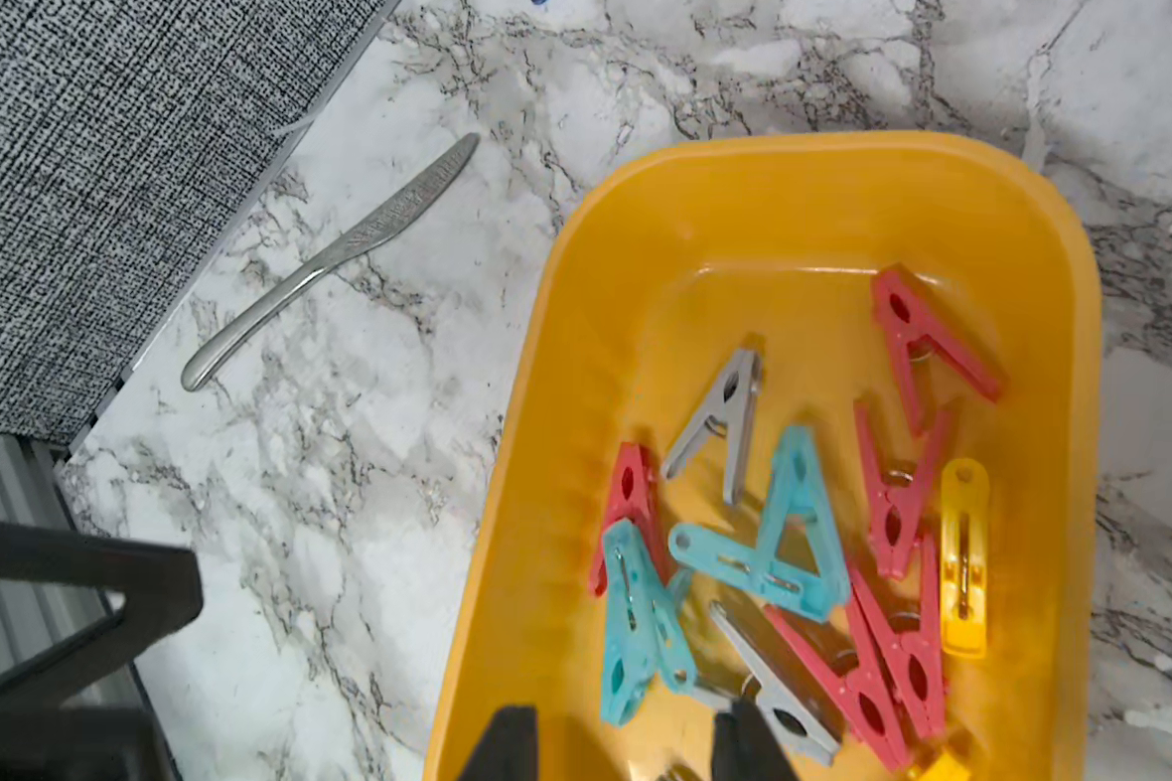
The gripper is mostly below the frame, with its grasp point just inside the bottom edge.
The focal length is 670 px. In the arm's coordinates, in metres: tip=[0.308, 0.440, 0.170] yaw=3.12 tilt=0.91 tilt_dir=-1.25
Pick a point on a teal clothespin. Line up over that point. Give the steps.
Teal clothespin: pixel (802, 591)
Spot straight below the gripper: (793, 696)
Offset right in the image: about 0.005 m
Offset up in the image: about 0.030 m
Image right, in the arm's axes = (cos(yaw), sin(yaw)) = (cos(3.12), sin(3.12)) = (-1.000, 0.022)
Image up, in the arm's axes = (-sin(yaw), cos(yaw)) = (-0.022, -1.000)
Move = offset right * image right + offset up * image up = 0.005 * (-1.000, 0.022) + 0.030 * (-0.022, -1.000) = (-0.006, -0.030) m
Goal = tip + move = (0.308, 0.440) + (-0.006, -0.030) = (0.302, 0.410) m
Distance to move = sqrt((-0.006)^2 + (-0.030)^2) = 0.031 m
Lined up before moving (within 0.02 m)? 0.031 >= 0.02, so no
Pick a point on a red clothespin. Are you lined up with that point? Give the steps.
Red clothespin: pixel (915, 330)
Spot straight below the gripper: (793, 696)
Offset right in the image: about 0.052 m
Offset up in the image: about 0.110 m
Image right, in the arm's axes = (cos(yaw), sin(yaw)) = (cos(3.12), sin(3.12)) = (-1.000, 0.022)
Image up, in the arm's axes = (-sin(yaw), cos(yaw)) = (-0.022, -1.000)
Move = offset right * image right + offset up * image up = 0.052 * (-1.000, 0.022) + 0.110 * (-0.022, -1.000) = (-0.054, -0.109) m
Goal = tip + move = (0.308, 0.440) + (-0.054, -0.109) = (0.254, 0.331) m
Distance to move = sqrt((-0.054)^2 + (-0.109)^2) = 0.122 m
Lined up (within 0.02 m)? 0.122 >= 0.02, so no
